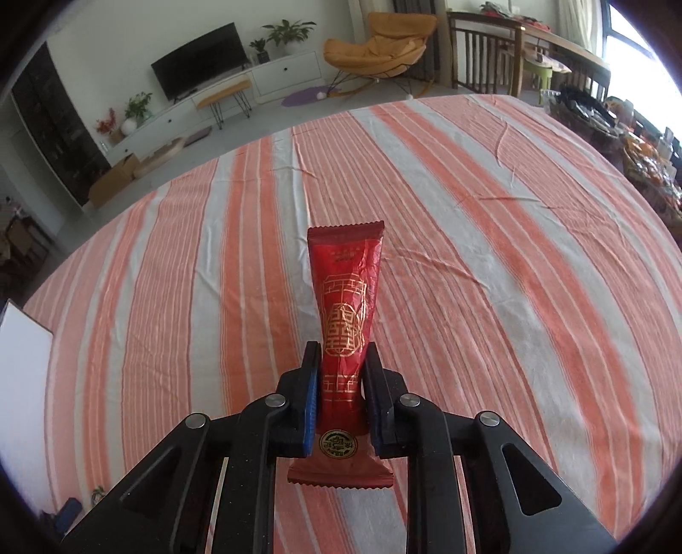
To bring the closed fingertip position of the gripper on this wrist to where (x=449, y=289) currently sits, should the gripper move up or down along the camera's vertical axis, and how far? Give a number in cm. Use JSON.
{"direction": "up", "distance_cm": 3.3}

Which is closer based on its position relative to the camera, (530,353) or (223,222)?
(530,353)

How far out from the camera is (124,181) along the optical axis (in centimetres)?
182.1

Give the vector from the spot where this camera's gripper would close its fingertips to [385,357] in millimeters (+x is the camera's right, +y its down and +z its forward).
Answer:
(24, 3, 7)

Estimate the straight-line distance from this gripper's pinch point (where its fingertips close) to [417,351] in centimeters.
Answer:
4.2

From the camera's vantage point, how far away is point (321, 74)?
6.138ft

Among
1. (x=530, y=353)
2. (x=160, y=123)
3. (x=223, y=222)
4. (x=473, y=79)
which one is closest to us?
(x=530, y=353)

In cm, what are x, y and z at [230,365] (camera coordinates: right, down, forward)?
(-6.7, 5.2, 15.0)

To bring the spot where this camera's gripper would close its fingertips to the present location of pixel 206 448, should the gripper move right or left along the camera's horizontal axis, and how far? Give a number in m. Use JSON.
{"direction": "left", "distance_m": 0.038}

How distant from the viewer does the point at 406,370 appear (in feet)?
0.424

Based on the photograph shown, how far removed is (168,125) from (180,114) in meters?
0.170

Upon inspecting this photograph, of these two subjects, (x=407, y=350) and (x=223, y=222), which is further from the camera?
(x=223, y=222)

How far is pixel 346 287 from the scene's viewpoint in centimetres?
11.3

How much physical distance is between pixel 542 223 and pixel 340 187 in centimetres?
17.4

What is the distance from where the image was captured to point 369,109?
12.28 inches

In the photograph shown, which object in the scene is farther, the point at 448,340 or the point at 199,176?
the point at 199,176

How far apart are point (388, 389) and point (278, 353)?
84mm

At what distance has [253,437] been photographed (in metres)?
0.059

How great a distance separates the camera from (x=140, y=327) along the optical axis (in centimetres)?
18.2

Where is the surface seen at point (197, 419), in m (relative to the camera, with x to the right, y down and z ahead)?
(-0.042, 0.042, 0.064)

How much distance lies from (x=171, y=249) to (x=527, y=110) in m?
0.540

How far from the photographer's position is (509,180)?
190 mm

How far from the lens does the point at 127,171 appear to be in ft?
5.835

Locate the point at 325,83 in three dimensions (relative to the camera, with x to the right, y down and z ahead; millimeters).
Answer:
(-111, -1865, 1950)

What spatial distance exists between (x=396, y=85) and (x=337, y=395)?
7.581ft

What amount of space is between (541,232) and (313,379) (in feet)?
0.631

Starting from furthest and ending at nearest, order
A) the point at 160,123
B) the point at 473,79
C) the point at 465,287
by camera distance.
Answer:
the point at 160,123
the point at 473,79
the point at 465,287
